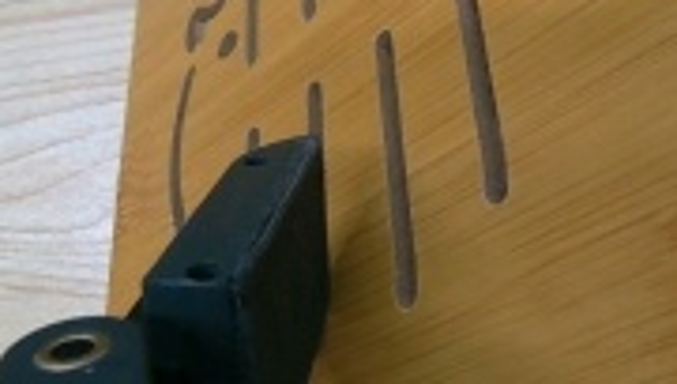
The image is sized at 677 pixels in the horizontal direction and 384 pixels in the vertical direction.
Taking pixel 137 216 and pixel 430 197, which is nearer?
pixel 430 197

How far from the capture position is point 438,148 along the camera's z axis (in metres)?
0.10

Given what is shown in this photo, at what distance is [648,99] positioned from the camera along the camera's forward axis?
77 millimetres

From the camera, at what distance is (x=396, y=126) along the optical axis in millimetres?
102

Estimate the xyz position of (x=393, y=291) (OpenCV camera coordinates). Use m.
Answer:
(0.007, 0.011, 0.094)

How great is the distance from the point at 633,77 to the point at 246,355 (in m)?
0.05

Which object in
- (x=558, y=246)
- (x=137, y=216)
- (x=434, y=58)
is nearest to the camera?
(x=558, y=246)

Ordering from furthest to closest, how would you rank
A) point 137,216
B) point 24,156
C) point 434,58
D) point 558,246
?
1. point 24,156
2. point 137,216
3. point 434,58
4. point 558,246

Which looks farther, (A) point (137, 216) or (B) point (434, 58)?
(A) point (137, 216)

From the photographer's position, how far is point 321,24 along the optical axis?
0.13 m

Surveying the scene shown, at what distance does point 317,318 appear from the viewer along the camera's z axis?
96 mm

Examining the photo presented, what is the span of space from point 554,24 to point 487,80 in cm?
1.0

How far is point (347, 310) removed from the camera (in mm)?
98

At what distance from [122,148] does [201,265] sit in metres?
0.10

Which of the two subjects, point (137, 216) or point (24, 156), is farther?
point (24, 156)

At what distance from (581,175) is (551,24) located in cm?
1.9

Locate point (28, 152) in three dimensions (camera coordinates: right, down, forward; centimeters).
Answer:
(-6.5, -0.9, 18.6)

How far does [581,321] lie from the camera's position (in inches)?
2.97

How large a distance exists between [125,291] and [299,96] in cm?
5.1

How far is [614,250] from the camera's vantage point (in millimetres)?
75

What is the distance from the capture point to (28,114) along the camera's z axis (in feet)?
0.63

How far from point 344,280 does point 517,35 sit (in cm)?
3.6

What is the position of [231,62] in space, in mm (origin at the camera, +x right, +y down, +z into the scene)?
(-19, -24, 154)
